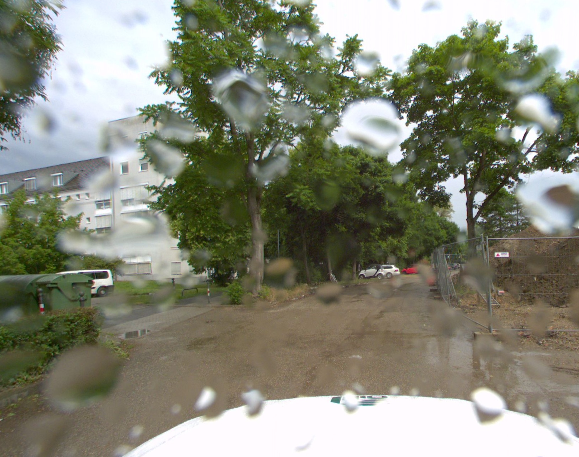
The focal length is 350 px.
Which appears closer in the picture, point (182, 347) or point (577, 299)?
point (182, 347)

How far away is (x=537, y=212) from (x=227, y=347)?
245ft

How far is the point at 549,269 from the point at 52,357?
15.1 meters

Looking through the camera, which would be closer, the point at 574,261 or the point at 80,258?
the point at 574,261

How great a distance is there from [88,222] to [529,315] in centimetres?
5164

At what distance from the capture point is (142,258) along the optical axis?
45001 millimetres

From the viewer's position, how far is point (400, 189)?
46.4ft

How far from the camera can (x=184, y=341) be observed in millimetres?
7794

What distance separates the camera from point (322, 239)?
1058 inches

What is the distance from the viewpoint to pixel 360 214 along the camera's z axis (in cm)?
2417

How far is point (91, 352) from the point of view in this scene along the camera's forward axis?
6126 millimetres

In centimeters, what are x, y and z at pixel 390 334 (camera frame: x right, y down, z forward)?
(216, 223, 692)

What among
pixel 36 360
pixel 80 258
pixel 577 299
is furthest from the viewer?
pixel 80 258

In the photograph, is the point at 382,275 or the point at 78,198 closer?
the point at 382,275

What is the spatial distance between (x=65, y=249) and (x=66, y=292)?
24420 millimetres

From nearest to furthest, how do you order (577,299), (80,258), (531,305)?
(577,299), (531,305), (80,258)

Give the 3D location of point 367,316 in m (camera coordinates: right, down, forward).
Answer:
(2.39, 2.62, 10.13)

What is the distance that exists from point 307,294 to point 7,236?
2724cm

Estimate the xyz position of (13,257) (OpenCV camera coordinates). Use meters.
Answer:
(-20.05, 2.38, 30.23)

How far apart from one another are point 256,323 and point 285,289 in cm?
640

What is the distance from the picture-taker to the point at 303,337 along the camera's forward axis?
290 inches

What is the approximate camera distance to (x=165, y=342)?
25.0 ft

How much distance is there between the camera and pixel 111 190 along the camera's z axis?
47.9 metres
